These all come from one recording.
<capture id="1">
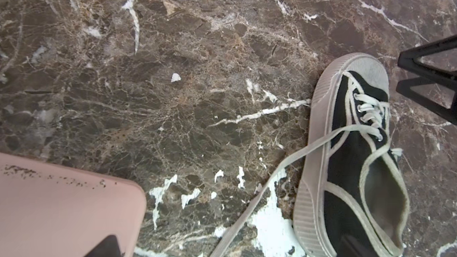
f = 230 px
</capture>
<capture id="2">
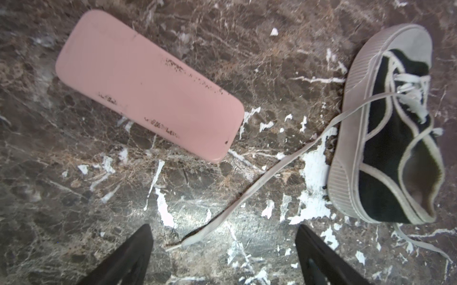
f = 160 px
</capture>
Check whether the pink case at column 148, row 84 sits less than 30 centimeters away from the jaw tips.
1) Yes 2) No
1) Yes
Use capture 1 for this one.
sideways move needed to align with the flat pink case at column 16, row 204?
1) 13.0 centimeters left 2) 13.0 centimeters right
1) 13.0 centimeters left
